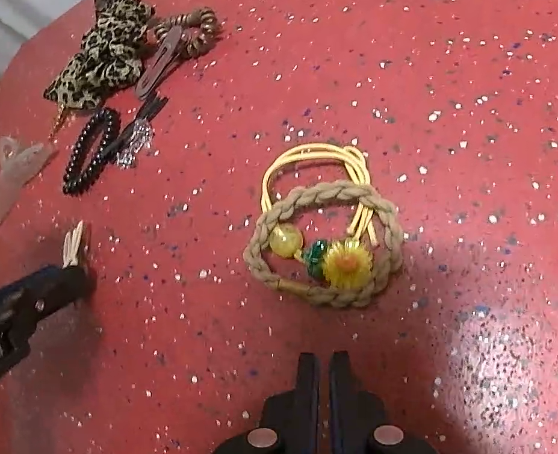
The depth of the spot at (x=484, y=402) is 10.9 cm.
The spot at (x=213, y=435) and the spot at (x=151, y=47) differ in depth, and the closer of them is the spot at (x=213, y=435).
The range from the camera to the spot at (x=133, y=248) is 19.5 cm.
The spot at (x=384, y=0) is at a depth of 18.4 cm.
The distance from the camera to the spot at (x=24, y=392) is 21.1 cm.
From where the picture was taken, the spot at (x=489, y=243) is about 12.6 cm away.
